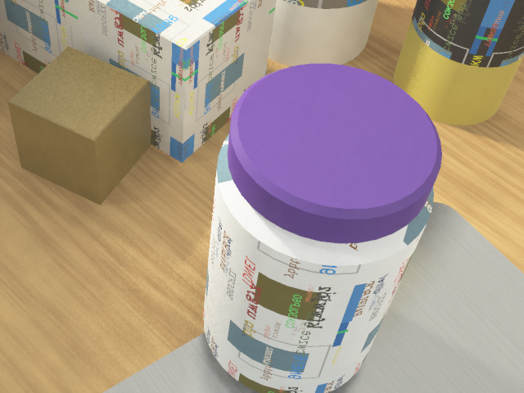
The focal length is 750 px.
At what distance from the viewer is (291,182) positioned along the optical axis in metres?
0.20

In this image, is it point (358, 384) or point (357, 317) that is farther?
point (358, 384)

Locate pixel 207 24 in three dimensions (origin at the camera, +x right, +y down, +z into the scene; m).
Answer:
(-0.023, -0.072, 0.315)

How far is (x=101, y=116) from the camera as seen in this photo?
312mm

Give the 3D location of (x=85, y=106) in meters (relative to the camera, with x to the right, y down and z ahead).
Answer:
(-0.074, -0.038, 0.315)

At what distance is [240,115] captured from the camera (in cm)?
21.8

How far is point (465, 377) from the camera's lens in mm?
301

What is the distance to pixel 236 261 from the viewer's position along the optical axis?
0.762ft

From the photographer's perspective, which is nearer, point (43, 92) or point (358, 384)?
point (358, 384)

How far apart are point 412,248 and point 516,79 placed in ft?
0.77

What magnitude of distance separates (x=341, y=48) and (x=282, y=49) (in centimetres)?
3.2

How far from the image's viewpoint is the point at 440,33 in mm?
360

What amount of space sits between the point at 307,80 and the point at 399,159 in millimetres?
40

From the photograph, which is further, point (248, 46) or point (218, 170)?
point (248, 46)

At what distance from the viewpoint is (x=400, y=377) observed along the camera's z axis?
298mm

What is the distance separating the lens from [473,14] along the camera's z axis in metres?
0.34

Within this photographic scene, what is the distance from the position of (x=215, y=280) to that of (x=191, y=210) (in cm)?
8.8
